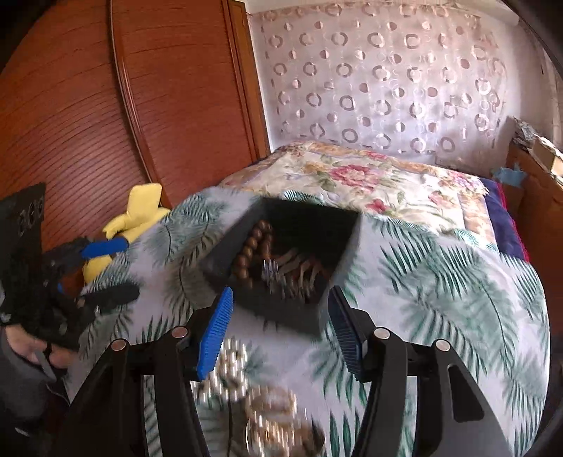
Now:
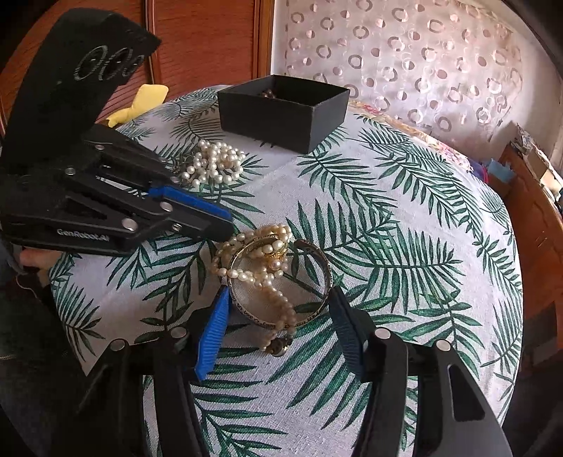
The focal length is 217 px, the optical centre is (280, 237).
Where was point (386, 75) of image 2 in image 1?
[380, 110]
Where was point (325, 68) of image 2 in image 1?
[319, 117]
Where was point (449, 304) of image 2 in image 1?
out of view
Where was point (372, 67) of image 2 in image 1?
[364, 104]
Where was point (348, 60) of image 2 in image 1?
[339, 103]
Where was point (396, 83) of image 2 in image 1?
[391, 115]
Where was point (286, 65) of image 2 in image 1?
[281, 121]
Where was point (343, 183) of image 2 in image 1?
hidden
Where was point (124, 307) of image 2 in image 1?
out of view
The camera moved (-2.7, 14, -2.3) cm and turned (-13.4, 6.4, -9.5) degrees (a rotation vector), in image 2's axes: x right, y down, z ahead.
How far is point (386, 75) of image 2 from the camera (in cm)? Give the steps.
In image 1: (380, 110)
Lens distortion: too large to triangulate
Depth by eye ≈ 135.0 cm
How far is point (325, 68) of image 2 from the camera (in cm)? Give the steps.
In image 1: (319, 117)
Lens distortion: too large to triangulate
Depth by eye ≈ 159.8 cm
